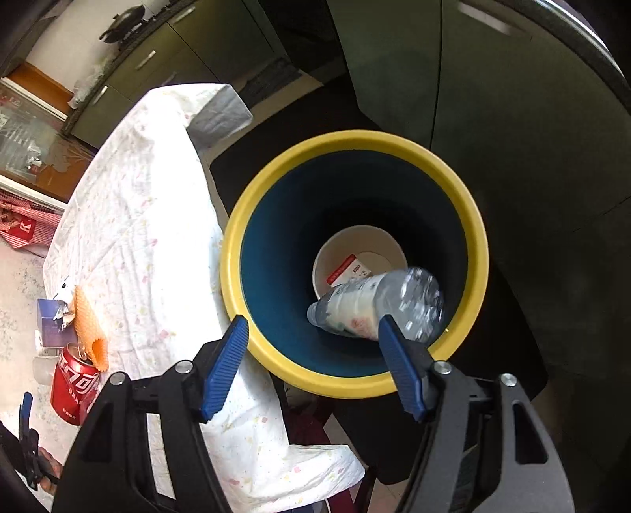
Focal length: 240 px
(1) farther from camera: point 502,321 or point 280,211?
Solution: Point 502,321
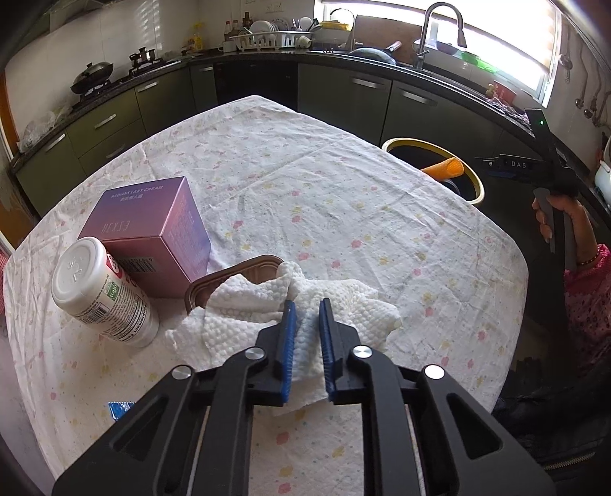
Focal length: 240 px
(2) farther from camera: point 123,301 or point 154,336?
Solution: Point 154,336
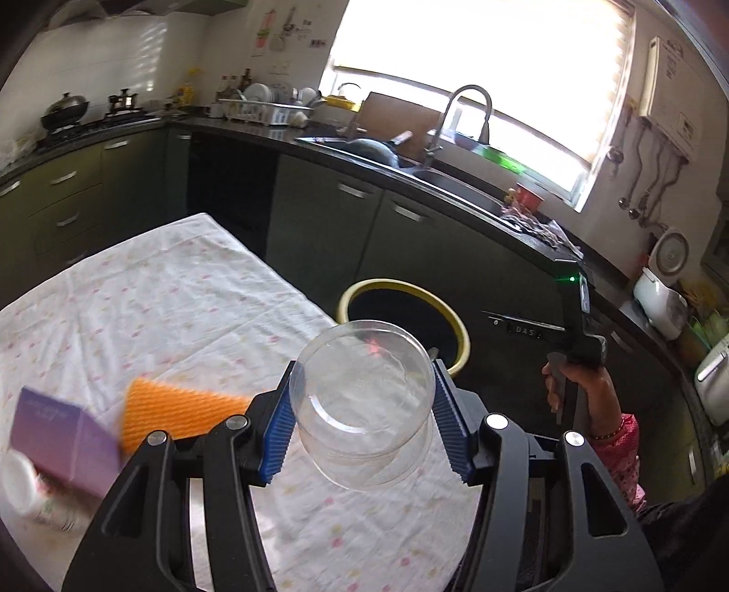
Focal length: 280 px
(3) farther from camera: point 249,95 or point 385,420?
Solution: Point 249,95
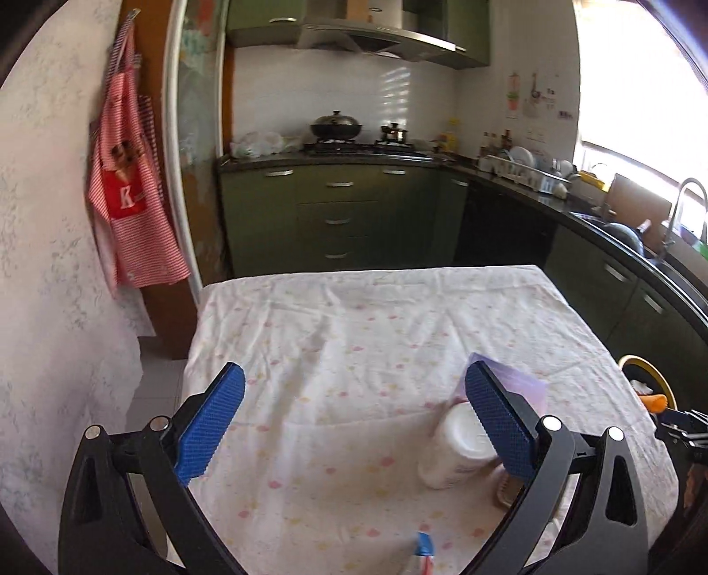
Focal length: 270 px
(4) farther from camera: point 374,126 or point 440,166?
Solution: Point 374,126
